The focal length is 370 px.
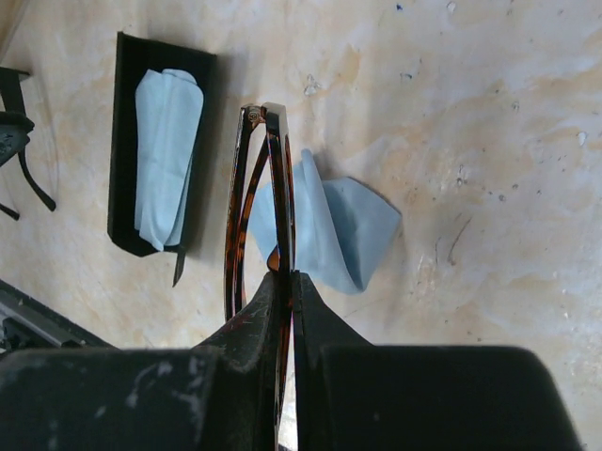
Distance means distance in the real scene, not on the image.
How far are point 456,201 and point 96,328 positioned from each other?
1.321 ft

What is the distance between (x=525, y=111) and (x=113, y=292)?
0.38 metres

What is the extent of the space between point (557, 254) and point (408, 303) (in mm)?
78

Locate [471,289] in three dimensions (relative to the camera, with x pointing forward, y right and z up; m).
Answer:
(0.192, 0.089, -0.032)

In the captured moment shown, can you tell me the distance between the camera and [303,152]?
0.22 m

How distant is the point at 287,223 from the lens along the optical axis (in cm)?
11.6

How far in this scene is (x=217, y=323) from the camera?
11.88 inches

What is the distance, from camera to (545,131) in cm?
16.3

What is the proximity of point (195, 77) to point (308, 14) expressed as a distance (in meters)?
0.09

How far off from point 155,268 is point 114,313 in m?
0.10

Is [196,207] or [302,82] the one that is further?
[196,207]

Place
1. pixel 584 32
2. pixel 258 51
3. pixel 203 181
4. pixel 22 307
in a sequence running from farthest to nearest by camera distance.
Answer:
1. pixel 22 307
2. pixel 203 181
3. pixel 258 51
4. pixel 584 32

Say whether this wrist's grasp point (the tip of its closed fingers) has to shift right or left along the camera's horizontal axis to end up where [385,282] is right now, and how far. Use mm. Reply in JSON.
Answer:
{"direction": "right", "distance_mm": 53}

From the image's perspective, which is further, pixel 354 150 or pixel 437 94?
pixel 354 150

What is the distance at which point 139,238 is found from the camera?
1.025 ft

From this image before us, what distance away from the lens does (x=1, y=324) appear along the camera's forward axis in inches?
21.14

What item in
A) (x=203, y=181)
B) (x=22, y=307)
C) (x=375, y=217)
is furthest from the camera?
(x=22, y=307)

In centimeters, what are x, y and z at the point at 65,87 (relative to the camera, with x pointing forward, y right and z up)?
(35.9, -23.2, 13.9)

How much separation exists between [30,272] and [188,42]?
397mm

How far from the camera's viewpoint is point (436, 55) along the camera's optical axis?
7.12 inches

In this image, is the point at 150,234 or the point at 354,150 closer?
the point at 354,150

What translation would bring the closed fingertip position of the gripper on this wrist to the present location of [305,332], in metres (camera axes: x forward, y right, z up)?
(-0.063, 0.005, -0.004)

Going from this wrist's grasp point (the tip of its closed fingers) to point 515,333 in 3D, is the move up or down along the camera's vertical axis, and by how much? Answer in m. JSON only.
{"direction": "down", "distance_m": 0.033}

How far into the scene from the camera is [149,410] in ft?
0.10

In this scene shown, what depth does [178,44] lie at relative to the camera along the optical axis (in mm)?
270

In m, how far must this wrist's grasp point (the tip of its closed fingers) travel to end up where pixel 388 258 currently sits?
0.08

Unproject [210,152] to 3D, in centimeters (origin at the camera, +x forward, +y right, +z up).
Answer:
(27.2, -6.7, 5.6)
